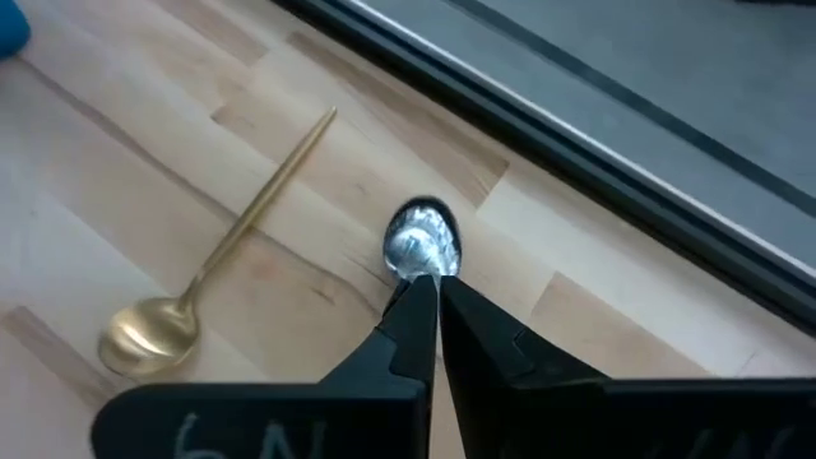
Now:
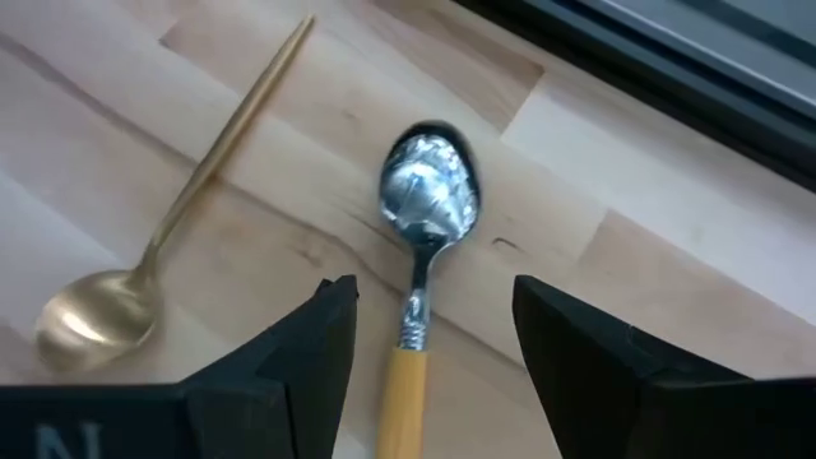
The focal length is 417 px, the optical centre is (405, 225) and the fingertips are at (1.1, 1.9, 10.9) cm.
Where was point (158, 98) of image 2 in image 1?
[208, 161]
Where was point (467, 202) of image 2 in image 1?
[452, 259]
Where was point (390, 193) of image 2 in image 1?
[393, 250]
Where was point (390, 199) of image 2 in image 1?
[392, 255]
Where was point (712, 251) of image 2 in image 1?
[628, 306]
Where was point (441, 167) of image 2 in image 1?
[432, 232]
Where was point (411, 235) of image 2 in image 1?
[408, 283]
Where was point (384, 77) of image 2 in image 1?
[389, 159]
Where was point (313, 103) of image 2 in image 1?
[332, 176]
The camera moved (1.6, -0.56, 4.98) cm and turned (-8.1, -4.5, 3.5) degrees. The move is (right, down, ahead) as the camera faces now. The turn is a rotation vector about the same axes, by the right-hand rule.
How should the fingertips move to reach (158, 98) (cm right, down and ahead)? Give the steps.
Same point in image 1: (208, 161)
Lens distortion: small
Corrected for the turn = (208, 161) rotated by (8.1, 4.5, -3.5) degrees = (236, 114)
Shift in x = 236 - 158 = 78 px
Pixels from centre = 236 - 405 = -169 px
Depth = (focal length * move right - pixels from centre * move ahead) / shift = (417 * 1.6 - (-169) * 4.98) / 78 = (667.2 - (-841.62)) / 78 = 1508.82 / 78 = 19.3 cm
Right of the camera = (x - centre x) * depth / focal length = (158 - 405) * 19.3 / 417 = -11.4 cm
Down from the camera = (y - centre y) * depth / focal length = (98 - 225) * 19.3 / 417 = -5.9 cm
Offset = (right, down, depth) - fingertips = (-11.4, -5.9, 19.3) - (1.1, 1.9, 10.9) = (-12.5, -7.8, 8.4) cm
Between the fingers? no
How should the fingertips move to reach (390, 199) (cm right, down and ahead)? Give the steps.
Same point in image 1: (392, 255)
Lens distortion: small
Corrected for the turn = (392, 255) rotated by (8.1, 4.5, -3.5) degrees = (425, 196)
Shift in x = 425 - 390 = 35 px
Pixels from centre = 425 - 405 = 20 px
Depth = (focal length * move right - pixels from centre * move ahead) / shift = (417 * 1.6 - 20 * 4.98) / 35 = (667.2 - 99.6) / 35 = 567.6 / 35 = 16.2 cm
Right of the camera = (x - centre x) * depth / focal length = (390 - 405) * 16.2 / 417 = -0.6 cm
Down from the camera = (y - centre y) * depth / focal length = (199 - 225) * 16.2 / 417 = -1.0 cm
Offset = (right, down, depth) - fingertips = (-0.6, -1.0, 16.2) - (1.1, 1.9, 10.9) = (-1.7, -2.9, 5.3) cm
Between the fingers? no
